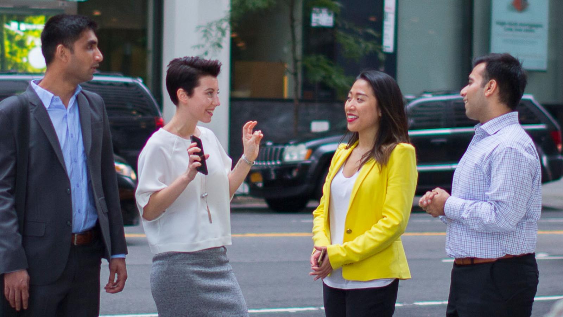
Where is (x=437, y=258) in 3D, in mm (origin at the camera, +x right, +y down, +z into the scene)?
(1809, 1158, 17531)

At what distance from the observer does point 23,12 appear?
110 feet

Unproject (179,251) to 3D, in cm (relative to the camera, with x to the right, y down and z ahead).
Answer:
(-45, 41, 667)

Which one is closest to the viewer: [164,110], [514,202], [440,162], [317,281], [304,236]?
[514,202]

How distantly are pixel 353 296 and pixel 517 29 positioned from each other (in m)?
33.8

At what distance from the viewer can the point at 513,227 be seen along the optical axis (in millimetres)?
6352

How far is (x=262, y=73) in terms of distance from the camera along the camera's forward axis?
36281mm

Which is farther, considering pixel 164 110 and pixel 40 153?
pixel 164 110

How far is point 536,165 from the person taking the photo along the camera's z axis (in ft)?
21.2

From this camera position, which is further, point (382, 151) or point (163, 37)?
point (163, 37)

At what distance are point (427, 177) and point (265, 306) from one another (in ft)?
44.3

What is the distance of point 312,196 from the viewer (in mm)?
24781

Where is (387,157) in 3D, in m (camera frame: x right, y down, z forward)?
(0.47, 0.00, 6.71)

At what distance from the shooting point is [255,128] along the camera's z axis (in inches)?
1359

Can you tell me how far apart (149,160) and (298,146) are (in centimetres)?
1804

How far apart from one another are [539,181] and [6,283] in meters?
2.31

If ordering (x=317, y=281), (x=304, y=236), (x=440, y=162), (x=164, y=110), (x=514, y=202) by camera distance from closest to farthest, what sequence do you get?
(x=514, y=202)
(x=317, y=281)
(x=304, y=236)
(x=440, y=162)
(x=164, y=110)

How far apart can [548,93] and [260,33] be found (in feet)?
33.2

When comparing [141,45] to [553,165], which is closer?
[553,165]

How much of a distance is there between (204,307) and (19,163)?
1.06m

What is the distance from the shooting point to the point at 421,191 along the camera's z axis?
87.9ft

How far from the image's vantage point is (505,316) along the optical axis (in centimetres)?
646

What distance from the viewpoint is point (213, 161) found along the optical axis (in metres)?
6.98
